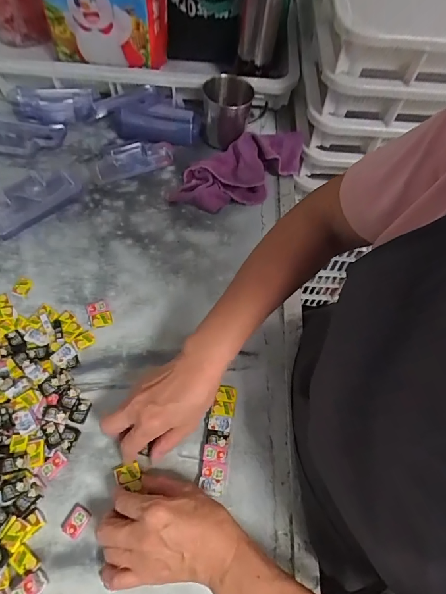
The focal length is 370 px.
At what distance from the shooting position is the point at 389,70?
20.54 inches

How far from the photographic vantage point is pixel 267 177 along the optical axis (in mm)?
611

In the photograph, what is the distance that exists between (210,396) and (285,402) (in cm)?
12.0

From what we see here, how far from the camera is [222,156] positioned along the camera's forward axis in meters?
0.62

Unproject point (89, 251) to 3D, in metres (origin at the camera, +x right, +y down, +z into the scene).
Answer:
(-0.192, -0.065, 0.533)

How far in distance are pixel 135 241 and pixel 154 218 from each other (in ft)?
0.17

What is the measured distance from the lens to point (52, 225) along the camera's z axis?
1.798 feet

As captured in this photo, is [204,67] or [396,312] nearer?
[396,312]

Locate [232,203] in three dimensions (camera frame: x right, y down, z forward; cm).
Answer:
(1.4, -14.6, 59.0)

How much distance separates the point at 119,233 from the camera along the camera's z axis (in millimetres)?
551

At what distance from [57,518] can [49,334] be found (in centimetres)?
20.3

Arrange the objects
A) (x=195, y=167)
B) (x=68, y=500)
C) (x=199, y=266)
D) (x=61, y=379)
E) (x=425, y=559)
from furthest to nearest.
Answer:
1. (x=195, y=167)
2. (x=199, y=266)
3. (x=61, y=379)
4. (x=68, y=500)
5. (x=425, y=559)

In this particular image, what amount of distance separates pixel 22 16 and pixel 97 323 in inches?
28.71

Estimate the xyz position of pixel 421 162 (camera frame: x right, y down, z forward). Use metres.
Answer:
(0.146, -0.099, 0.282)

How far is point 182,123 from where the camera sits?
0.63m

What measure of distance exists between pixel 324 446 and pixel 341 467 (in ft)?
0.06

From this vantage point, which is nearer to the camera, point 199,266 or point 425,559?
point 425,559

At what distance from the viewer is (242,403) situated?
43.7 centimetres

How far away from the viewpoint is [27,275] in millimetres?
504

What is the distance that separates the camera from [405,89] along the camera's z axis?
52.2 centimetres

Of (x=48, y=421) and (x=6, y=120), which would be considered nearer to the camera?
(x=48, y=421)

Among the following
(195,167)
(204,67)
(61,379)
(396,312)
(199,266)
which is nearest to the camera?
(396,312)
